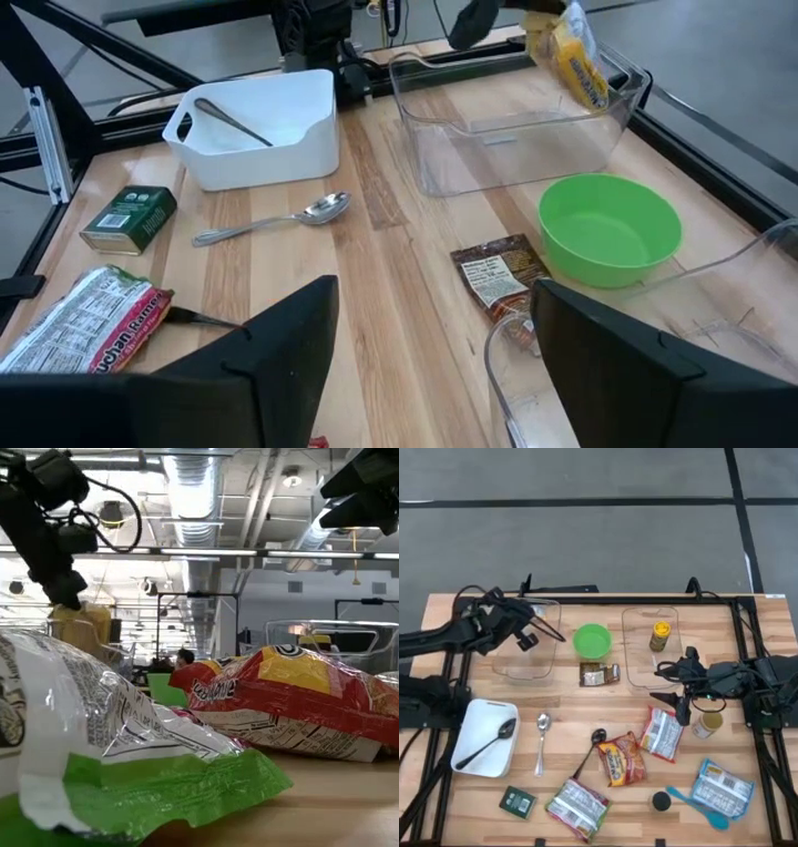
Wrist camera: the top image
Input: Please say if the bag located at (574, 56) is on the left or right of the tool.
Output: Right
Input: How far do you have to raise or lower the gripper, in its own frame, to point straight at the bag located at (574, 56)? I need it in centimetres.
Output: 7.3 centimeters up
Input: Ignoring left-right and up-down, how far ahead of the fingers along the gripper's axis is the bag located at (574, 56)? I need it in centimetres.
Output: About 33.3 centimeters
